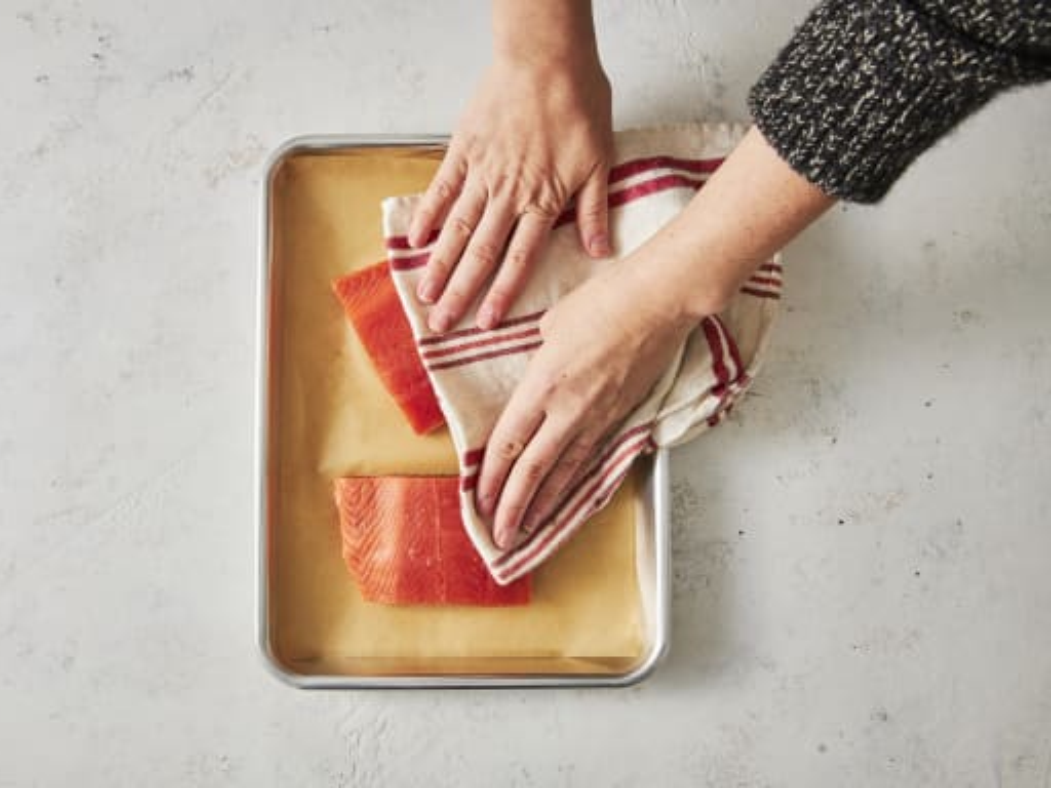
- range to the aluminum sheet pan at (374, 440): 98.4 cm
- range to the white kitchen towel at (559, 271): 95.9 cm
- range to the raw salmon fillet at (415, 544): 95.9 cm
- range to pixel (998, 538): 99.3 cm
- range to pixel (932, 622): 99.0 cm
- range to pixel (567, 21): 94.0 cm
